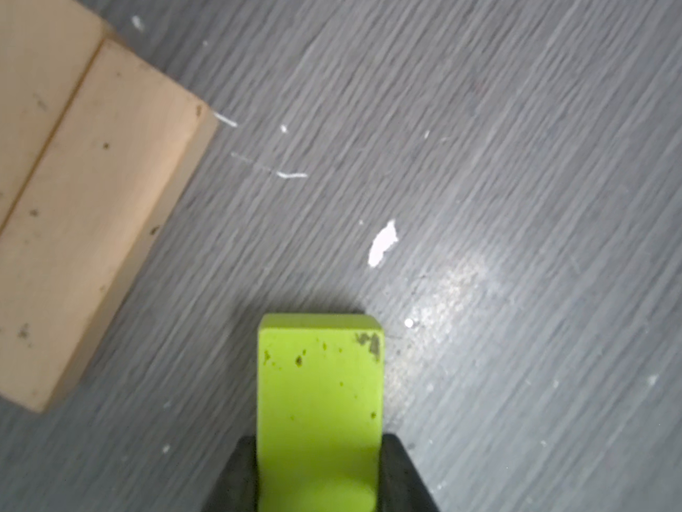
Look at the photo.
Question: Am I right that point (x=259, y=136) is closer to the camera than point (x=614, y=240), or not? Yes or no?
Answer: Yes.

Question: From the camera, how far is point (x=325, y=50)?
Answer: Roughly 9.2 cm from the viewpoint.

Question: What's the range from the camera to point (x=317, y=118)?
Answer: Its depth is about 9.3 cm.

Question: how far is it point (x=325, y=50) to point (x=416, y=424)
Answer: Approximately 10.0 cm.

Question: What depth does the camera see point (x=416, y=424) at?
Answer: That's 10.5 cm.

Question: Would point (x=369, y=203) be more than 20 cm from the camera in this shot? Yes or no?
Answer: No.

